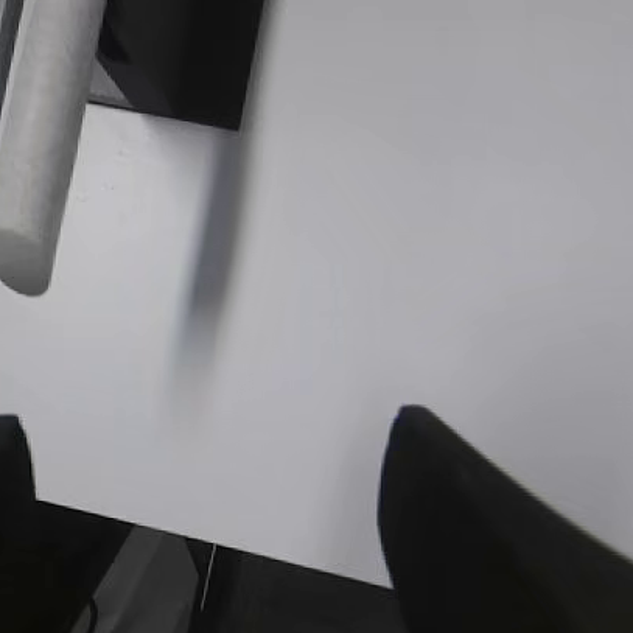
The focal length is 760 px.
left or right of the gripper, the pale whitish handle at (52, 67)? Looks like left.
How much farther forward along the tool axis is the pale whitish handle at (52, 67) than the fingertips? The pale whitish handle at (52, 67): 0.118 m.
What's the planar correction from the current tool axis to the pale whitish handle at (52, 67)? Move 0.040 m to the left and 0.047 m up.
